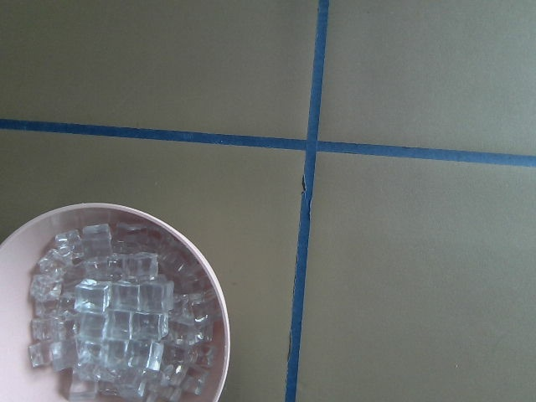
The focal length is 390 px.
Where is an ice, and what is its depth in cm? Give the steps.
Location: (92, 293)
Edges: (75, 294), (108, 296)
Size in the image = √((108 − 75)² + (296 − 294)²) = 33 px
True size ≈ 2.8 cm
Depth = focal length × true size ÷ size in the image = 390 × 2.8 ÷ 33 = 33.1 cm
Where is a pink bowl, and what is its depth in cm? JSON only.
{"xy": [25, 383], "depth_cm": 32.5}
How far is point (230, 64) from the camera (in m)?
0.380
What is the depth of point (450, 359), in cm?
36.2
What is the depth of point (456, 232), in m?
0.364
